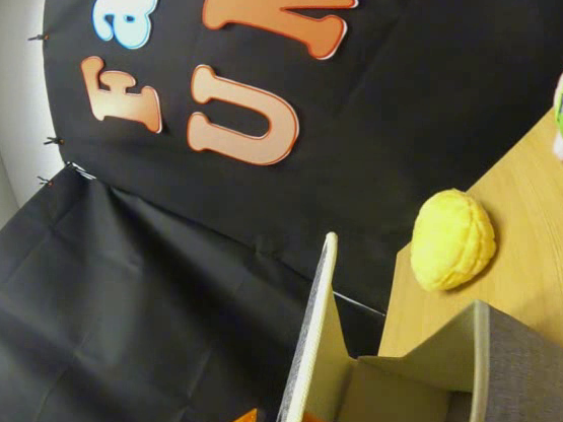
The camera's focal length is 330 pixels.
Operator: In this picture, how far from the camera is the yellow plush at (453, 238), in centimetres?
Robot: Roughly 43.5 centimetres from the viewpoint.
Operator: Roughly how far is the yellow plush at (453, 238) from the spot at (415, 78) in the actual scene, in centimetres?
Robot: Straight line: 37.9 centimetres.
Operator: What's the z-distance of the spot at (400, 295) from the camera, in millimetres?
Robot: I'd say 726 millimetres.
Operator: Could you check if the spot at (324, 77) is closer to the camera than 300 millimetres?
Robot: no
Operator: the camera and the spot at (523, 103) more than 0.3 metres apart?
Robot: yes
